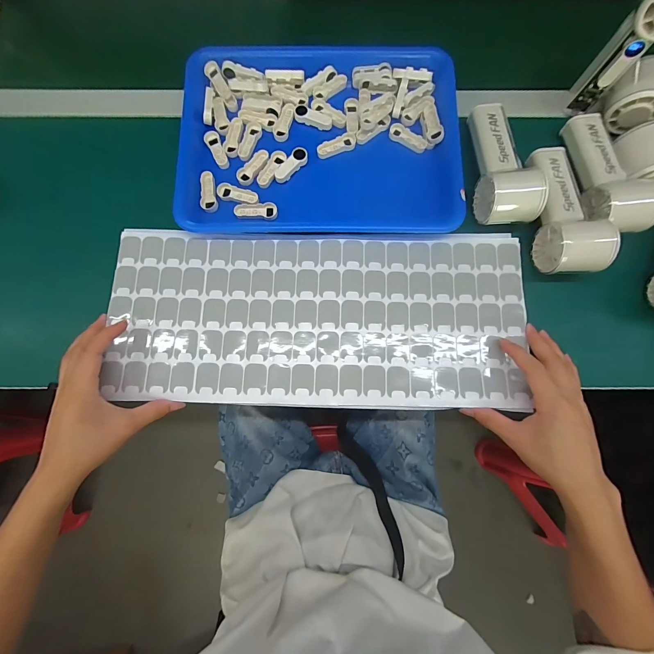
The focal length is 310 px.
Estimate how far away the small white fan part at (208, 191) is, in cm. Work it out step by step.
Edge pixels: (209, 171), (208, 212)
True size ≈ 5.0 cm
Size in pixels = √((209 - 208)² + (212 - 171)²) = 41 px
Depth = focal length × true size / size in pixels = 310 × 5.0 / 41 = 37.8 cm
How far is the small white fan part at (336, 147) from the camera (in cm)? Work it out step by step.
Edge pixels: (317, 151), (356, 139)
True size ≈ 5.2 cm
Size in pixels = √((356 - 317)² + (151 - 139)²) = 41 px
Depth = focal length × true size / size in pixels = 310 × 5.2 / 41 = 39.3 cm
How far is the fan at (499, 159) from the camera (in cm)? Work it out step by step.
Edge pixels: (498, 103), (505, 224)
True size ≈ 14.0 cm
Size in pixels = √((505 - 498)² + (224 - 103)²) = 121 px
Depth = focal length × true size / size in pixels = 310 × 14.0 / 121 = 35.9 cm
